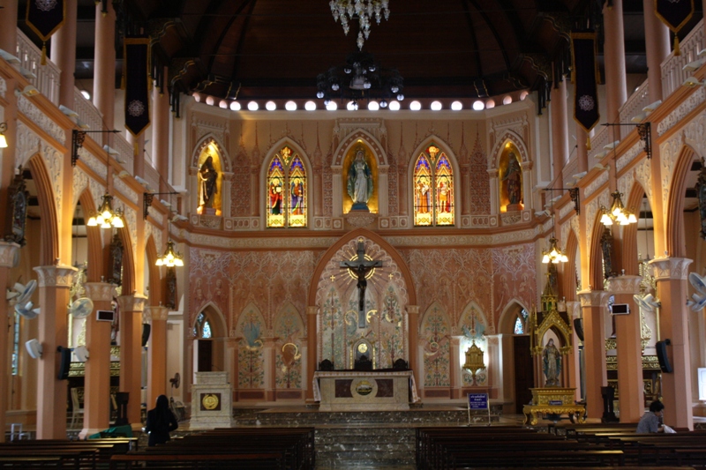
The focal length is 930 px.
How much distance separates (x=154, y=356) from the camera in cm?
2762

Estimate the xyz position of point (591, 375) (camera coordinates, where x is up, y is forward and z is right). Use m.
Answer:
(-3.63, 24.06, 6.18)

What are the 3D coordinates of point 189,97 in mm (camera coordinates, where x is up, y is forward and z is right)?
(4720, 31844, -5612)

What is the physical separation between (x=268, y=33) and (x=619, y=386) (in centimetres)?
1820

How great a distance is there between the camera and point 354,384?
28391 millimetres

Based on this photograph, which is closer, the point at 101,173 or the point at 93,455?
the point at 93,455

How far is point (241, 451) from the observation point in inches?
524

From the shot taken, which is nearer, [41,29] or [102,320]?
[41,29]

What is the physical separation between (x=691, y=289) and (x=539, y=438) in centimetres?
1575

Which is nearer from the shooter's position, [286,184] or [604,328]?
[604,328]

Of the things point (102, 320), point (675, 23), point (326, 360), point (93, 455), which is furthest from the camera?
point (326, 360)

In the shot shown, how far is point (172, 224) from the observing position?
29.8 metres

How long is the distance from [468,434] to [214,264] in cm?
1710

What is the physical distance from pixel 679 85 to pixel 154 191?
16.0 meters

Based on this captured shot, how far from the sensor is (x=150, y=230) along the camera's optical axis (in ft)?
88.3

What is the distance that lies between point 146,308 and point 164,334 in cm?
100

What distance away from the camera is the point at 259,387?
32094 millimetres

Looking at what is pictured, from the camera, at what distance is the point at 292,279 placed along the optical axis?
32.6m

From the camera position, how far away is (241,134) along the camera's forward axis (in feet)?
110

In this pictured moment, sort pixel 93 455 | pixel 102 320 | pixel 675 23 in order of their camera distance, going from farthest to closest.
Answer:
pixel 102 320 → pixel 675 23 → pixel 93 455

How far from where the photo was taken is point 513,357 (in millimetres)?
31625

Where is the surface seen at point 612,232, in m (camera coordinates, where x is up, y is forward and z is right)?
(0.06, 22.48, 6.29)

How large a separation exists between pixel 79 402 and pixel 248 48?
13.6 metres
